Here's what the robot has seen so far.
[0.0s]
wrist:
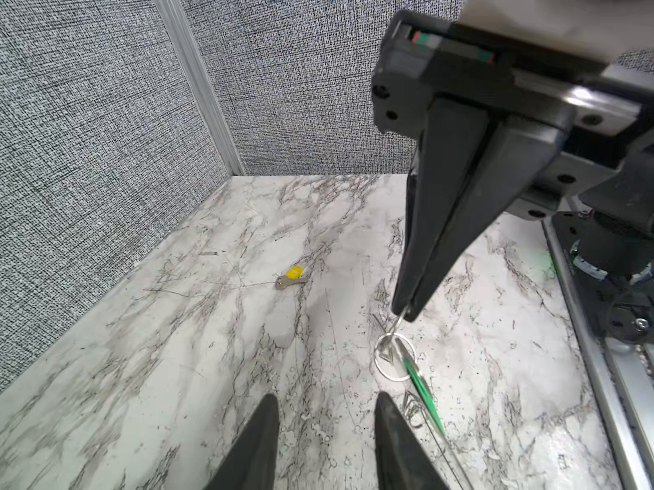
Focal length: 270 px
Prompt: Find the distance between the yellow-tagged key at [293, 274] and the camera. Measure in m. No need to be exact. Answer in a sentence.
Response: The distance from the camera to the yellow-tagged key at [293, 274] is 0.44 m.

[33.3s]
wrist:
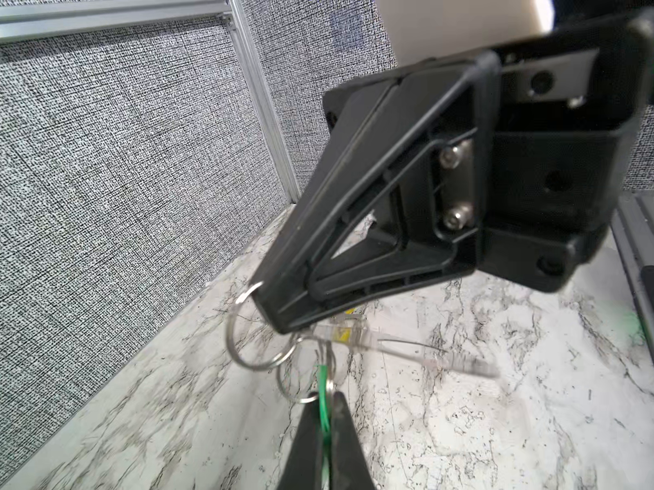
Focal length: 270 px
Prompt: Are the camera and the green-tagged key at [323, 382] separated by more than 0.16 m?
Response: No

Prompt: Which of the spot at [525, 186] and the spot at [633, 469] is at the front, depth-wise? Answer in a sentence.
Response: Of the two, the spot at [525, 186] and the spot at [633, 469], the one nearest the camera is the spot at [525, 186].

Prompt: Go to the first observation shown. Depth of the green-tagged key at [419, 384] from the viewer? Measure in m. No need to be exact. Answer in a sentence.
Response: The green-tagged key at [419, 384] lies at roughly 0.28 m from the camera.

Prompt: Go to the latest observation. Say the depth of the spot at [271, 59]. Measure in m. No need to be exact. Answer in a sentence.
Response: Looking through the camera, the spot at [271, 59] is about 0.68 m away.

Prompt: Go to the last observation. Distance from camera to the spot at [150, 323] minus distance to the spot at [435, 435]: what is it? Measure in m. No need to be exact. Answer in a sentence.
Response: Relative to the camera, the spot at [150, 323] is deeper than the spot at [435, 435] by 0.27 m.

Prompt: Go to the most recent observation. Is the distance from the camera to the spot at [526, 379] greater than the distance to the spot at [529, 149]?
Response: Yes

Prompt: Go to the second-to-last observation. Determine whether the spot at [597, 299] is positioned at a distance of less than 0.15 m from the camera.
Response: No

